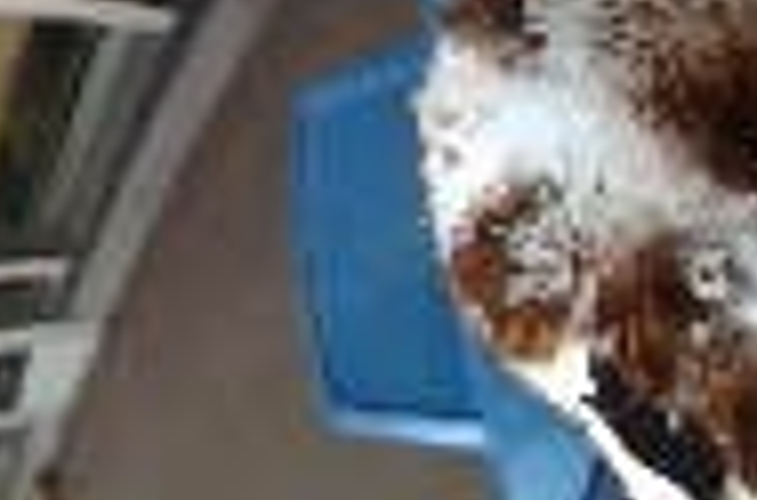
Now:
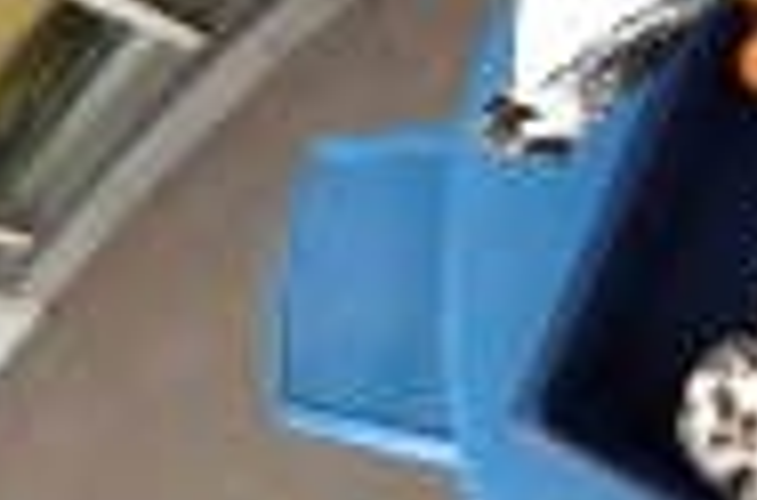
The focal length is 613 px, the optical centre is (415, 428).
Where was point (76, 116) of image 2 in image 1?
[78, 130]
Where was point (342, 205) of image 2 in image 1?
[346, 162]
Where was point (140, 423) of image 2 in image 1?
[218, 423]
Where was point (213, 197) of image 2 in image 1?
[234, 175]
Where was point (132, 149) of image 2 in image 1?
[140, 147]
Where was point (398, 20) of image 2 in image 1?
out of view
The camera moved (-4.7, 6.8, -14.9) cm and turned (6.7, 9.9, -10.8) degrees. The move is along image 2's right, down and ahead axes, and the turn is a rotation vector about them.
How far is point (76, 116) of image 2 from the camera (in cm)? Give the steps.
In image 1: (78, 130)
Lens distortion: too large to triangulate
Depth by eye ~ 172.9 cm
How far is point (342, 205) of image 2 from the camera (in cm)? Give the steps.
In image 1: (346, 162)
Lens distortion: too large to triangulate
Depth by eye ~ 89.4 cm
